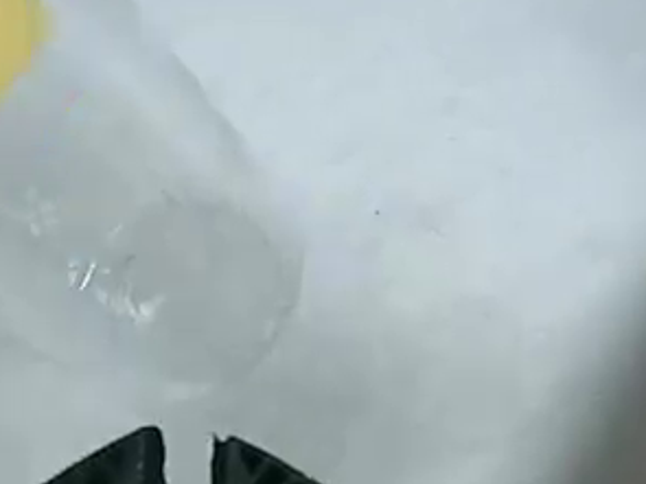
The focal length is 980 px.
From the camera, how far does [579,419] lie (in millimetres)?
200

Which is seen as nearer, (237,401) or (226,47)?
(237,401)

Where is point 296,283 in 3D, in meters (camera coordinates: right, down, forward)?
(-0.006, 0.010, 0.238)

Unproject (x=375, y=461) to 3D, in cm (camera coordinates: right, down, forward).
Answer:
(1.1, 4.5, 20.4)

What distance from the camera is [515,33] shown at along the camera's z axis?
0.887 ft

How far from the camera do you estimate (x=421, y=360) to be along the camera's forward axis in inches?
8.52

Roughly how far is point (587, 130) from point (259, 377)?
9.8 centimetres

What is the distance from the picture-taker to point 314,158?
0.856 ft

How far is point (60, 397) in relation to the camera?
0.23 m

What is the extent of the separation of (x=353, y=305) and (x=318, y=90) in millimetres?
73

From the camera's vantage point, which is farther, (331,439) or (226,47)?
(226,47)

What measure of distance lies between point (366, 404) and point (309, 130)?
8.6cm

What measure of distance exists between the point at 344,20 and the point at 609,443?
0.488 feet

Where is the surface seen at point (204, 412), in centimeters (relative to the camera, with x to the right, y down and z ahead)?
(-2.7, 3.9, 22.2)

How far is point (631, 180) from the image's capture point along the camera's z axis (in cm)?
23.2

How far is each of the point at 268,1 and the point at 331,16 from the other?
0.02 m

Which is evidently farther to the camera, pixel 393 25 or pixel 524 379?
pixel 393 25

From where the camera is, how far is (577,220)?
0.23 metres

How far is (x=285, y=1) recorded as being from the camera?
304 mm

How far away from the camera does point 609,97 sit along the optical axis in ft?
0.82

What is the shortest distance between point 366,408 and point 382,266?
3.8 centimetres
